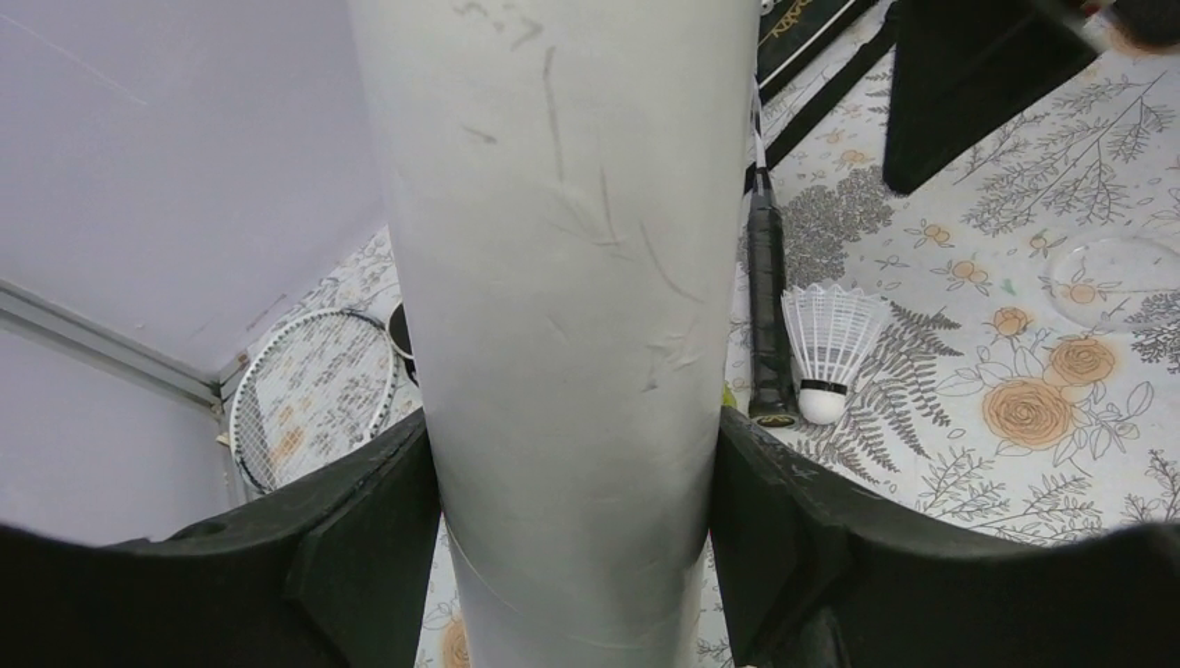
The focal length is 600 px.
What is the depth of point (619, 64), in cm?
7.2
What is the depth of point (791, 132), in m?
0.49
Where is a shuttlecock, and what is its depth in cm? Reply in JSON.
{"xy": [834, 316], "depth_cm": 34.4}
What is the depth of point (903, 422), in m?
0.34
